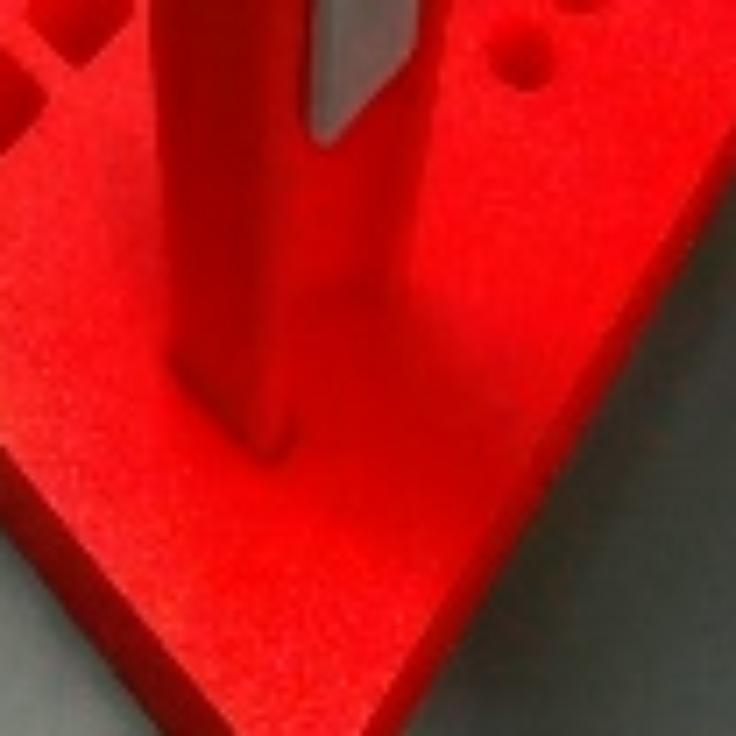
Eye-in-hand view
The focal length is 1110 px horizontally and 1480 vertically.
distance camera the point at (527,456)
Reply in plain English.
Seen from the camera, the point at (527,456) lies at a depth of 191 mm.
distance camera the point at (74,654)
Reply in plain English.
Seen from the camera, the point at (74,654) lies at a depth of 220 mm.
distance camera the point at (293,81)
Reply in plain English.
Seen from the camera, the point at (293,81) lies at a depth of 141 mm.
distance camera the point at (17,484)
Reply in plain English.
Seen from the camera, the point at (17,484) lies at a depth of 190 mm.
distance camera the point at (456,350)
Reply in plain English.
Seen from the camera, the point at (456,350) lies at a depth of 197 mm.
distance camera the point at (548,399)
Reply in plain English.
Seen from the camera, the point at (548,399) lies at a depth of 195 mm.
